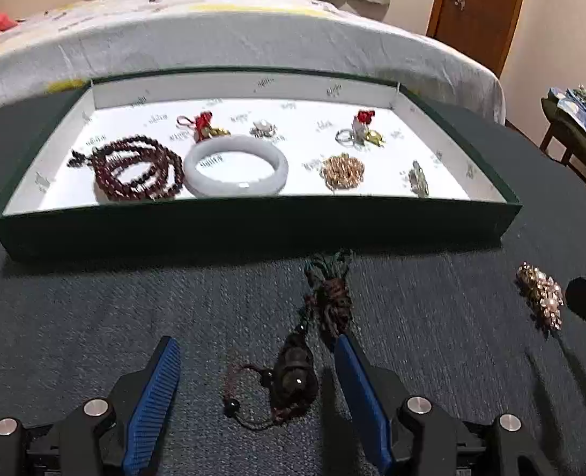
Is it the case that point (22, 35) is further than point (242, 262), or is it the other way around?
point (22, 35)

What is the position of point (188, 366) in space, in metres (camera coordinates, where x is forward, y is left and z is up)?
(0.121, 0.042, -0.052)

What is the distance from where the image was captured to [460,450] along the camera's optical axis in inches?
2.46

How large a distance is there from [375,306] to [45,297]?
167 mm

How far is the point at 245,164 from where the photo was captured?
223mm

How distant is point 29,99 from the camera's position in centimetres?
35.0

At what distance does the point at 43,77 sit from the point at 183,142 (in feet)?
1.291

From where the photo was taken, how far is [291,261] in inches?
6.64

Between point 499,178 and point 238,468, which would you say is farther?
point 499,178

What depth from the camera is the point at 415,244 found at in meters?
0.193

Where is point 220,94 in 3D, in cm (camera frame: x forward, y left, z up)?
(30.1, 6.9, 14.4)

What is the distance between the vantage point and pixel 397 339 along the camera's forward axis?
14.5 centimetres

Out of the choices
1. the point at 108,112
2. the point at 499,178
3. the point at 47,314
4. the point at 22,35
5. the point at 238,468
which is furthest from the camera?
the point at 22,35

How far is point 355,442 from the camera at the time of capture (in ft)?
0.356

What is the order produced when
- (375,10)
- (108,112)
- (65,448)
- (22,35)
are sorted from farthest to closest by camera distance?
1. (375,10)
2. (22,35)
3. (108,112)
4. (65,448)

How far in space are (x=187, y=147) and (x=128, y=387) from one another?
194 mm

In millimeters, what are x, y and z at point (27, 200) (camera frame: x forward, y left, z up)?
(153, 162, 27)

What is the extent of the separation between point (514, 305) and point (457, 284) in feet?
0.154

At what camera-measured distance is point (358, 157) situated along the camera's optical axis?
0.837 ft

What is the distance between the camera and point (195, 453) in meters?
0.097

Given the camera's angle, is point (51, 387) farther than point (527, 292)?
No

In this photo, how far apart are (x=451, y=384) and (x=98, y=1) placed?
70.07 inches

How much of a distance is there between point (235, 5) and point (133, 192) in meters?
0.526
